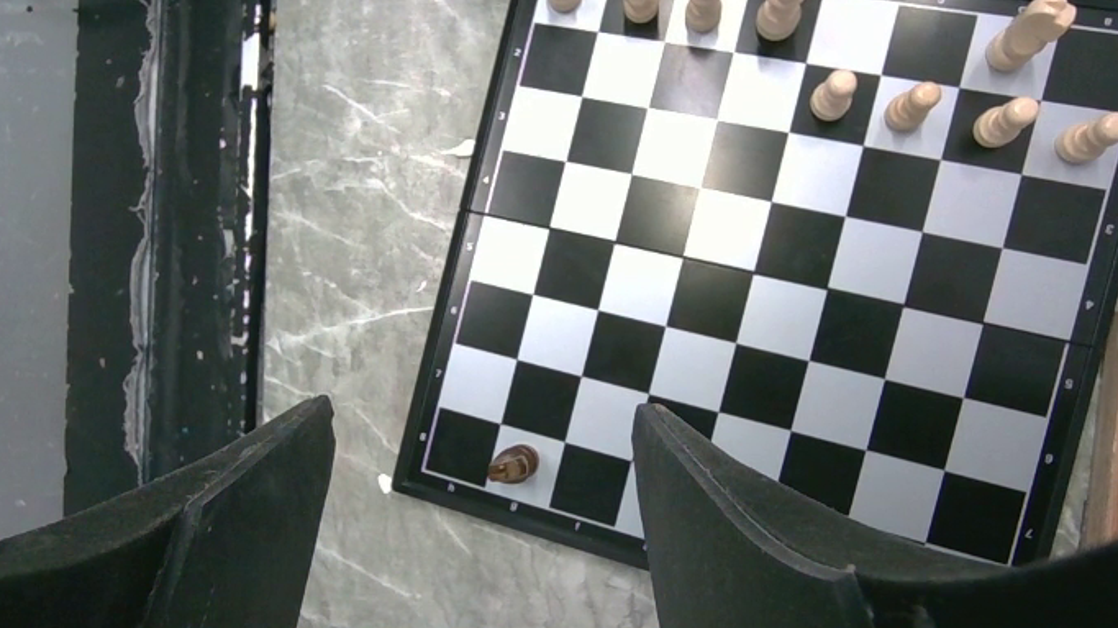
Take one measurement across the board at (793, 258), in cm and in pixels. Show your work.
Actual span ≈ 27.8 cm
Endpoints: (470, 178), (1103, 335)
Apparent span = √((1103 - 470)² + (335 - 178)²) = 652 px
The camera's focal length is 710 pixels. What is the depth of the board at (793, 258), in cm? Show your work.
Distance = focal length · actual span / apparent span = 710 · 27.8 / 652 = 30.3 cm
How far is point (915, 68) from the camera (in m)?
0.304
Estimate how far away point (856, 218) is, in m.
0.307
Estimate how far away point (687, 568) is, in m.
0.102
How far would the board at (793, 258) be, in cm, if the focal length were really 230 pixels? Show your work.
Distance = focal length · actual span / apparent span = 230 · 27.8 / 652 = 9.8 cm
